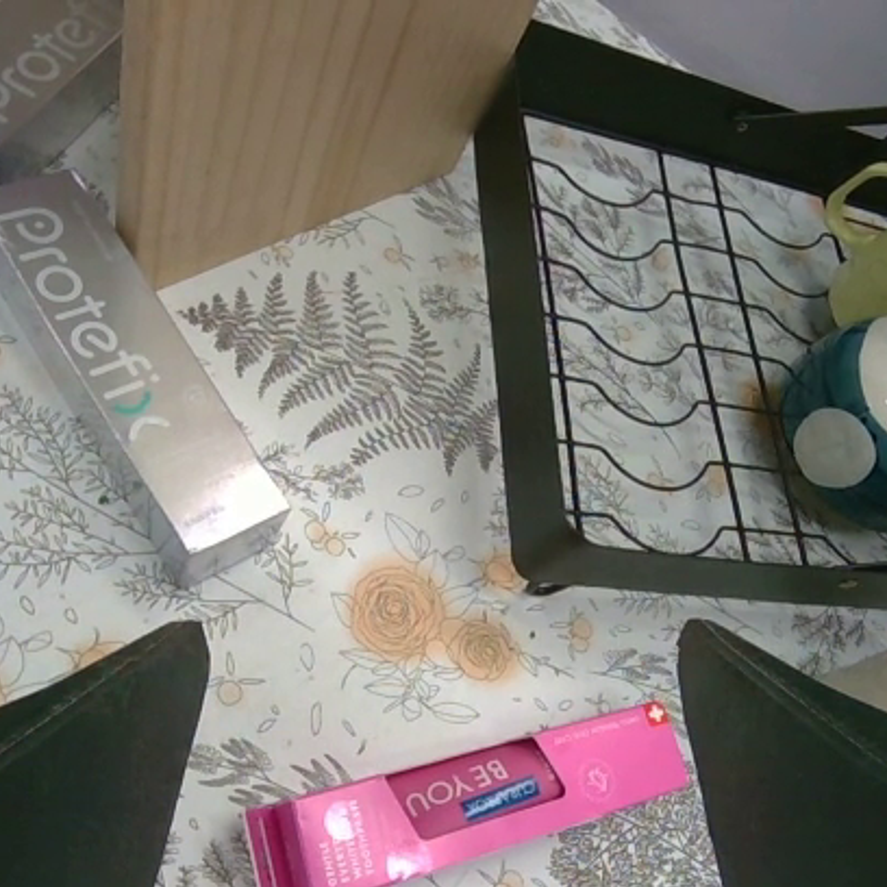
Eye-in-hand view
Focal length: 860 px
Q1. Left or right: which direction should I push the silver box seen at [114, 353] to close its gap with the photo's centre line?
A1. Right

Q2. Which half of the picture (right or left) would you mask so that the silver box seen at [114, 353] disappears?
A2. Left

